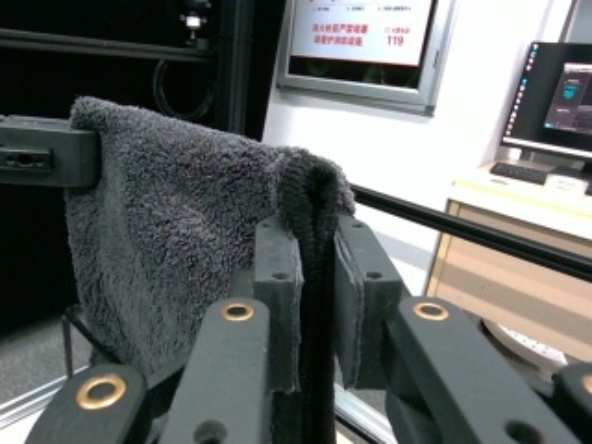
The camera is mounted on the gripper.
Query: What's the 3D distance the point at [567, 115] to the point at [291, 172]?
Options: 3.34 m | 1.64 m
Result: 1.64 m
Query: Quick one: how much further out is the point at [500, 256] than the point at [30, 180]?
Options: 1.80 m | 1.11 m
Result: 1.11 m
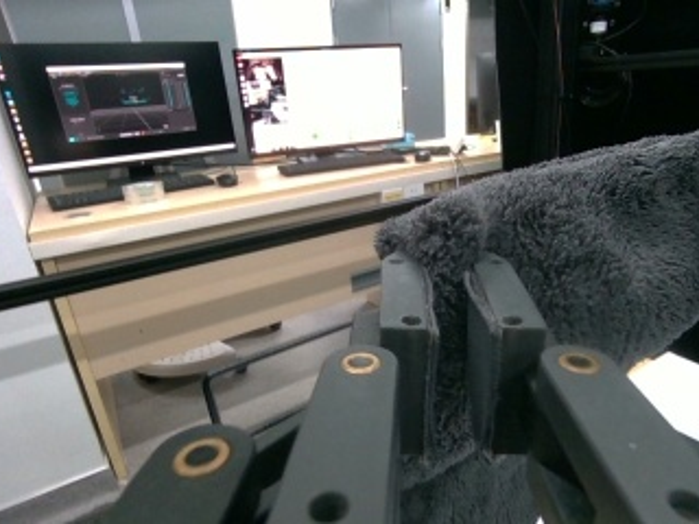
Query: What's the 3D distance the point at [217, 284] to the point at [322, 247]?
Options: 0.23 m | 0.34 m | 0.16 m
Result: 0.34 m
